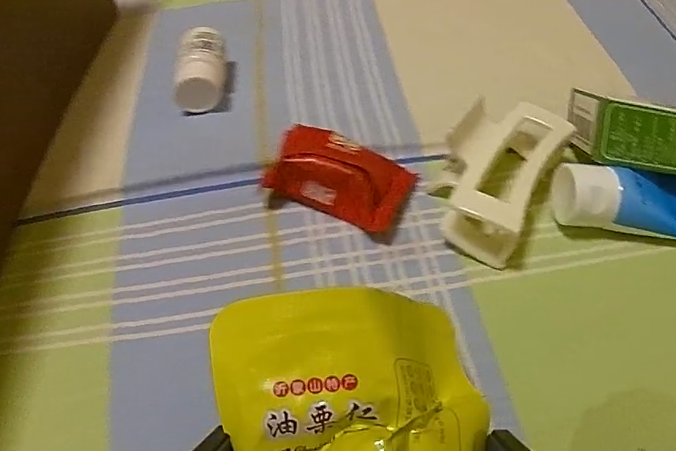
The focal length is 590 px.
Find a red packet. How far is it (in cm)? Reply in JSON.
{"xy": [340, 178], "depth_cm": 24.2}
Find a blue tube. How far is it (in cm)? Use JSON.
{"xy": [666, 197], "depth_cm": 24.8}
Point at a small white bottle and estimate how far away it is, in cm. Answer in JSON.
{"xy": [198, 70], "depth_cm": 26.9}
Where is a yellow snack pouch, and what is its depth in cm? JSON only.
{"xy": [355, 429], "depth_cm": 12.4}
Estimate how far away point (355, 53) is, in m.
0.318
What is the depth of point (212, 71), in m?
0.273
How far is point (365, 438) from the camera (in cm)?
12.3
